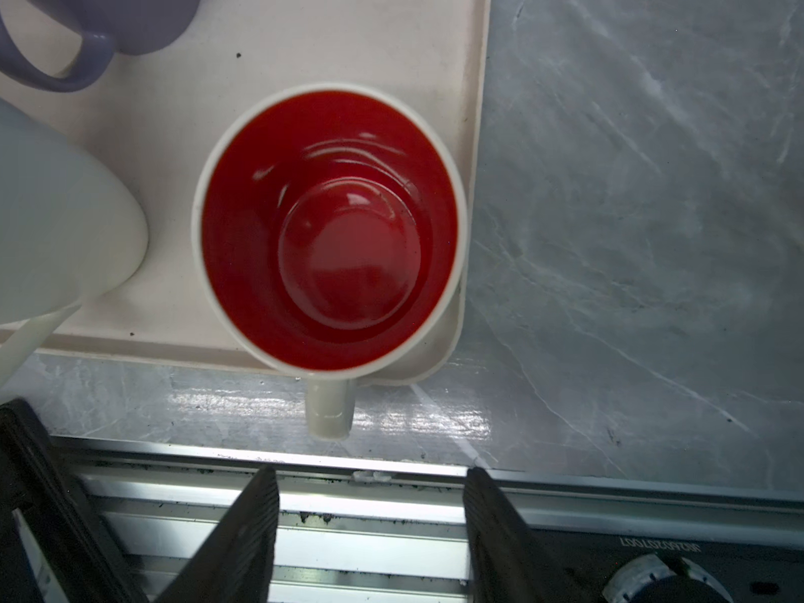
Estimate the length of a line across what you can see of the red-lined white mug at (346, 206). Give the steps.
Actual size ≈ 8.3 cm
Edges: (240, 342), (418, 115)
Size in the image = √((418 − 240)² + (342 − 115)²) = 288 px
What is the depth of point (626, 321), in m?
0.187
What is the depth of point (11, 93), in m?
0.183
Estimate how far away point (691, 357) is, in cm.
18.7
